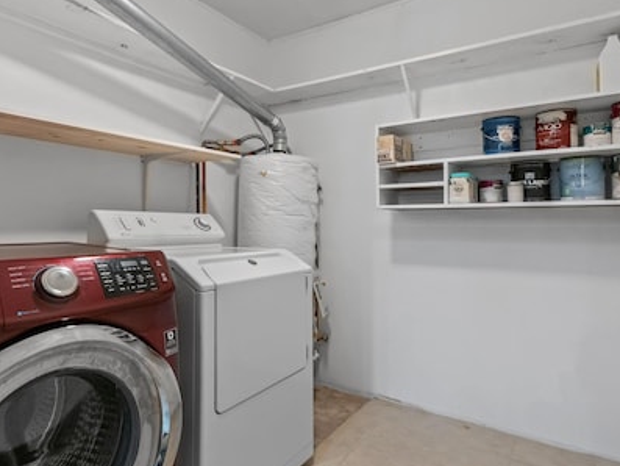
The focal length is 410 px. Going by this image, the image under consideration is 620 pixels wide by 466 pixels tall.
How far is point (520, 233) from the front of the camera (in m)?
2.19

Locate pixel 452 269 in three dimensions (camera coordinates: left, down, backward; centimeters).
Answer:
(-79, 20, -238)

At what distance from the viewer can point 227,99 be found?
8.11ft

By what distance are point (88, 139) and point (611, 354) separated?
255 cm

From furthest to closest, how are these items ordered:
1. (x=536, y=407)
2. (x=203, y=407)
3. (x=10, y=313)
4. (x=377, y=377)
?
(x=377, y=377) > (x=536, y=407) > (x=203, y=407) > (x=10, y=313)

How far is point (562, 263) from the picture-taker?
2105 millimetres

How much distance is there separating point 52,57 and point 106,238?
34.8 inches

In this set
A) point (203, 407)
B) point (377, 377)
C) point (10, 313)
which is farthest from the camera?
point (377, 377)

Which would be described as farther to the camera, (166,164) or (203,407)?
(166,164)

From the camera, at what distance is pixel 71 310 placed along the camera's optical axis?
1001mm

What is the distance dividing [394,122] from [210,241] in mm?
1227

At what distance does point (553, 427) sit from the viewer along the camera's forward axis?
217 cm

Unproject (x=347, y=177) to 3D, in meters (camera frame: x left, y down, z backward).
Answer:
(-0.23, -0.37, -2.68)

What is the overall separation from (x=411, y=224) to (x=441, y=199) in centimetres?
23

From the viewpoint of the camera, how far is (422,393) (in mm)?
2504

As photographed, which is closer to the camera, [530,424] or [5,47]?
[5,47]

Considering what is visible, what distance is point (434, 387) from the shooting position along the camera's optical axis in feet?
8.08

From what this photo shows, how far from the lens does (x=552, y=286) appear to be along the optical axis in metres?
2.14

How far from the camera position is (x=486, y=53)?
2089 millimetres

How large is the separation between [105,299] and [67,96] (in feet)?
3.99

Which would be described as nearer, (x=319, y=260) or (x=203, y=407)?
(x=203, y=407)

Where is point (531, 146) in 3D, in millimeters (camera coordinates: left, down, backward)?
(-1115, -447, -2126)

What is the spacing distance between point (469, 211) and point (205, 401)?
5.51 ft
